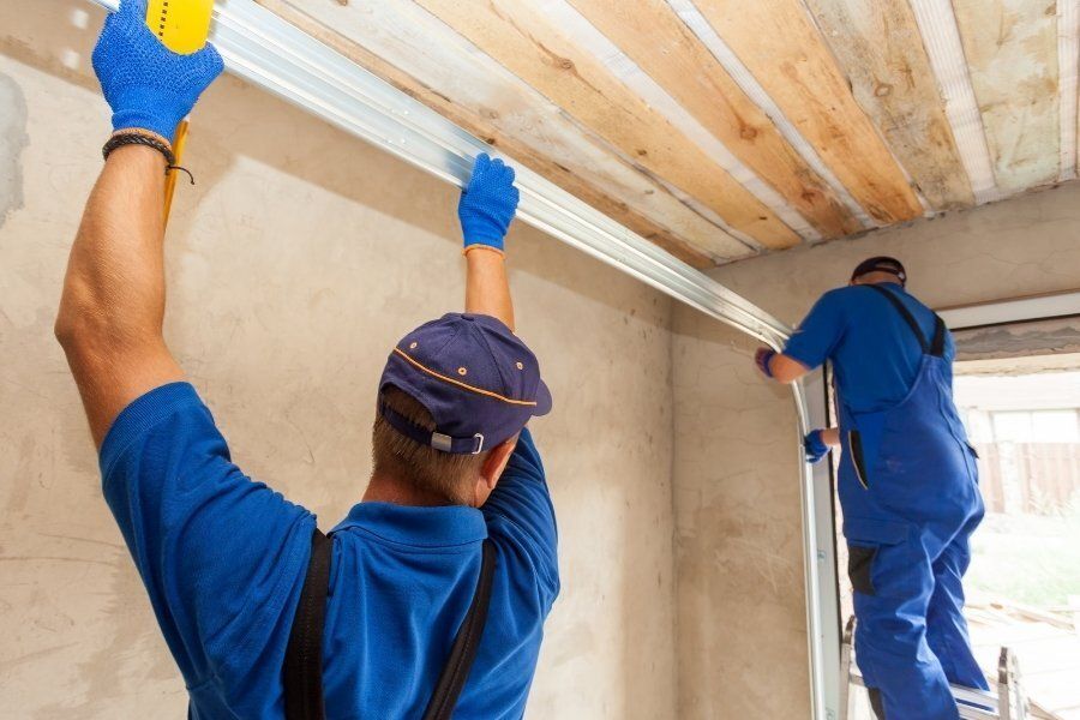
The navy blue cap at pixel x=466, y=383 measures 0.166 m across.
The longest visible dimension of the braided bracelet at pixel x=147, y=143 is 0.090 m.
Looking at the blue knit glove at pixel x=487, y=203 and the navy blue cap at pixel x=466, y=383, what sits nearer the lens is the navy blue cap.
